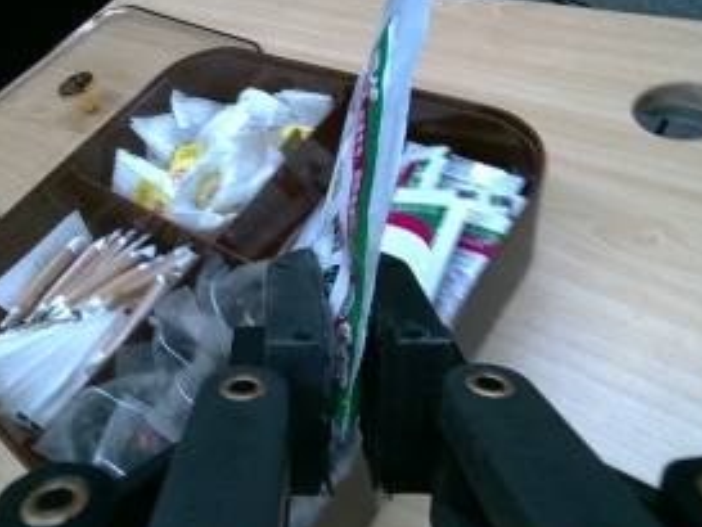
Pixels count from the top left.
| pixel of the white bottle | No white bottle visible |
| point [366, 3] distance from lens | 467 mm |
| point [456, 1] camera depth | 445 mm |
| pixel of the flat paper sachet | [379, 140] |
